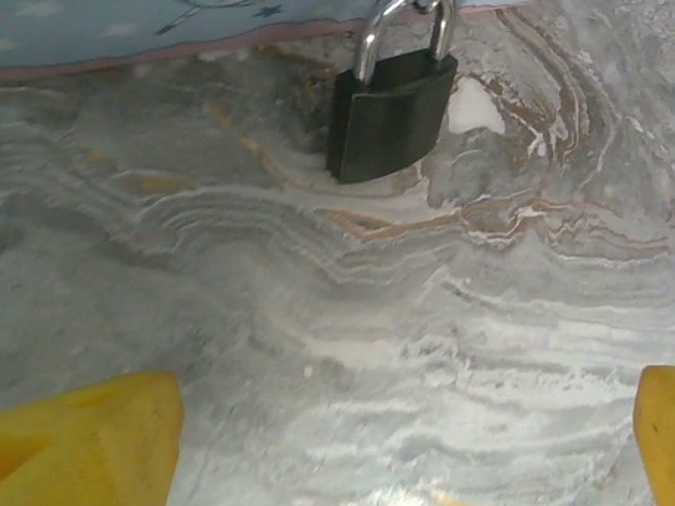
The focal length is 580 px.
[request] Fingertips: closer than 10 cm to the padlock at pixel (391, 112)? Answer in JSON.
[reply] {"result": true}
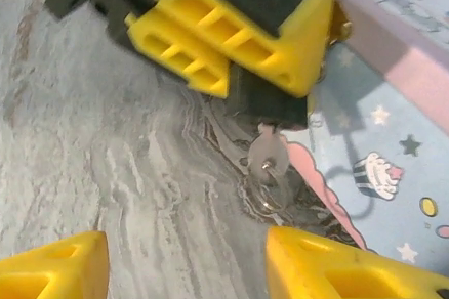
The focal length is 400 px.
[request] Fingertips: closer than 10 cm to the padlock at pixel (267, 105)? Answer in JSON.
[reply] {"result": true}
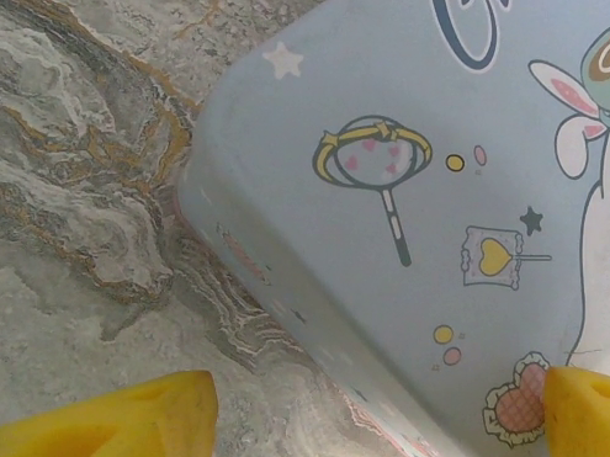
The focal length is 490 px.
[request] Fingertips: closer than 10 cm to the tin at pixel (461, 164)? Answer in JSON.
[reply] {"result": true}
